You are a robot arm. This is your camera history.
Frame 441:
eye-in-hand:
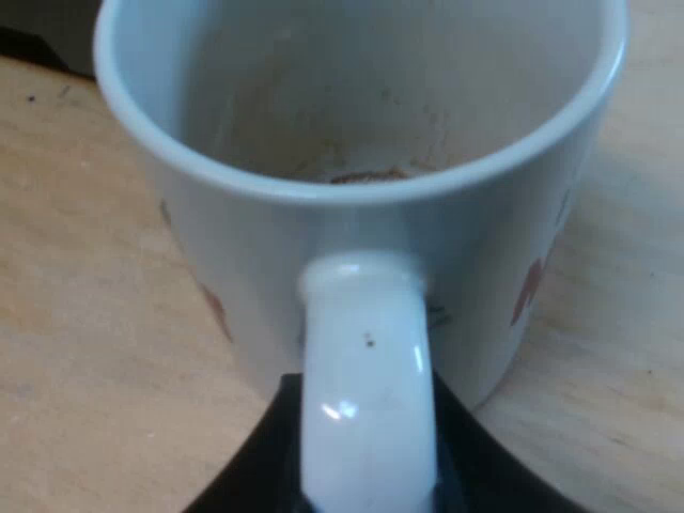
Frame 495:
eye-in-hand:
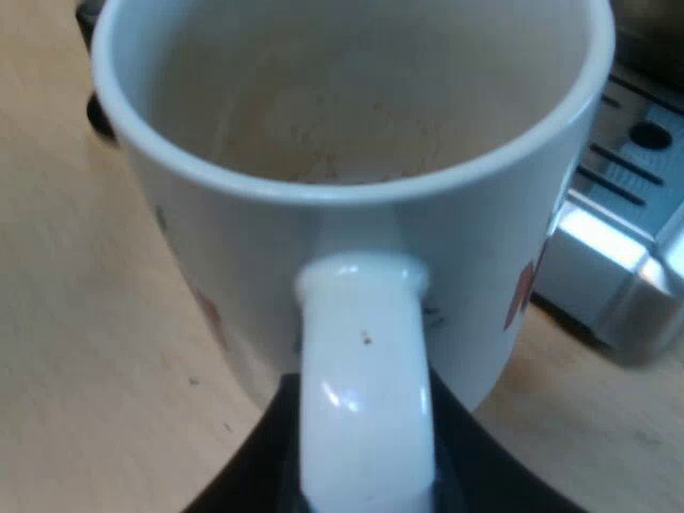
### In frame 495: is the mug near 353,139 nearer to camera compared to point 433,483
No.

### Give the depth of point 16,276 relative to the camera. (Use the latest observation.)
31.2 centimetres.

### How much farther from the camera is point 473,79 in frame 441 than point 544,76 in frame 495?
2.2 centimetres.

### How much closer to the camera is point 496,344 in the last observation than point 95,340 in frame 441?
4.4 centimetres.

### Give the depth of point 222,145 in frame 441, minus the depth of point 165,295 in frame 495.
-15.9 centimetres.

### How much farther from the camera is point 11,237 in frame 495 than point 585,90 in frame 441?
23.2 centimetres.

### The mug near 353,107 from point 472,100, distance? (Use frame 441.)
3.1 centimetres.

